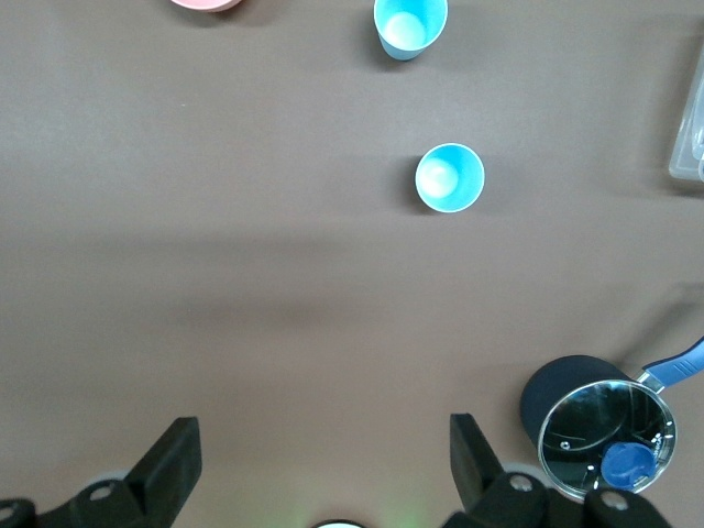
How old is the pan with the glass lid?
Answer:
The photo doesn't show how old it is.
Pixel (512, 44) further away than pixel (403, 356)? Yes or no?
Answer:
No.
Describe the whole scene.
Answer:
The camera looks down on a plain greyish-brown surface, with two light blue cups toward the top and a dark pot with a glass lid and a blue handle at the lower right. Part of a pink item shows at the top edge and part of a clear plastic item at the right edge. Black gripper parts reach in from the bottom.
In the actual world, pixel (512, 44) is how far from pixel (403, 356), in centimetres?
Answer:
Straight-line distance, pixel (512, 44) to pixel (403, 356): 42.7 centimeters.
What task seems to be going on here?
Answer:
Possibly handling kitchenware, but no clear action is visible.
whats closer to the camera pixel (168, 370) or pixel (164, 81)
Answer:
Weighing pixel (168, 370) against pixel (164, 81) for camera distance, the nearer is pixel (164, 81).
